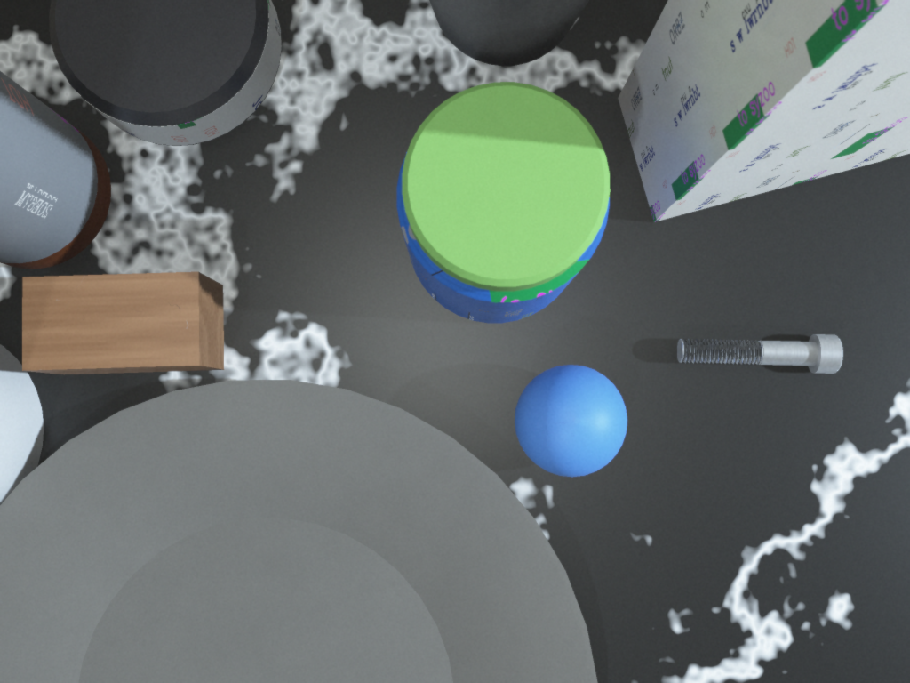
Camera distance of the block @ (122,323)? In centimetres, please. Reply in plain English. Its depth is about 34.7cm.
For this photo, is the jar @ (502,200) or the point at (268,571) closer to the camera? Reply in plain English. I'd say the jar @ (502,200).
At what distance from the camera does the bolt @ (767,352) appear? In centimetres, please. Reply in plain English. I'd say 37.0cm.
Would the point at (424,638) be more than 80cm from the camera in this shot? No.
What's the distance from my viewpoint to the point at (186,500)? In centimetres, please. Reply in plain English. That's 37.1cm.
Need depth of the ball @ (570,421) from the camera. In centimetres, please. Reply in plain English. Maybe 33.8cm.
